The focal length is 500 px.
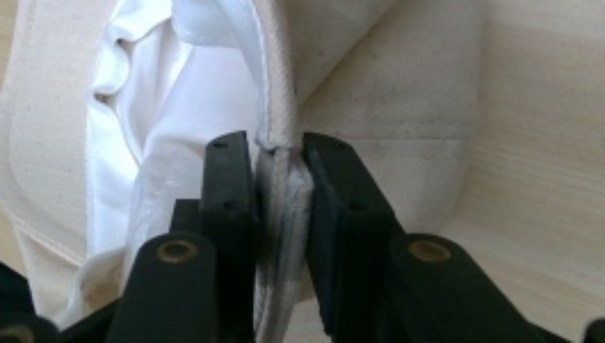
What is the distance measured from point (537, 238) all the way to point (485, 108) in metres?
0.048

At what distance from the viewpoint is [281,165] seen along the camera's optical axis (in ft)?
0.297

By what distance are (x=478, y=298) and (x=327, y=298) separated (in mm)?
23

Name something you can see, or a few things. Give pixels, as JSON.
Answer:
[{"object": "cap", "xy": [366, 3]}]

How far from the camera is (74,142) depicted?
24.0 cm

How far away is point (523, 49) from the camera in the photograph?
0.182m

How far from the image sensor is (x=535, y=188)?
0.182 metres

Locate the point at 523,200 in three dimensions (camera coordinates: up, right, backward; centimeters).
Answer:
(-0.9, 7.5, -18.3)

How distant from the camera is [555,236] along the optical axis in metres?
0.180

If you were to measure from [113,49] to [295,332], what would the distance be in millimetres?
151

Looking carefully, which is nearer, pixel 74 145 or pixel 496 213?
pixel 496 213

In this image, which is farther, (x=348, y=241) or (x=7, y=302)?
(x=7, y=302)

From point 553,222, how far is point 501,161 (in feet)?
0.084

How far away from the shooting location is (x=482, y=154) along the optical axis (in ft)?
0.615

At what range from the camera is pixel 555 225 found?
0.180 m

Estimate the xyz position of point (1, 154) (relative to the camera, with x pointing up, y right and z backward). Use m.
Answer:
(0.009, -0.166, -0.253)

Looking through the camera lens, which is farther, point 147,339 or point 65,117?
point 65,117

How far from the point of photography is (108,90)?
0.223 metres
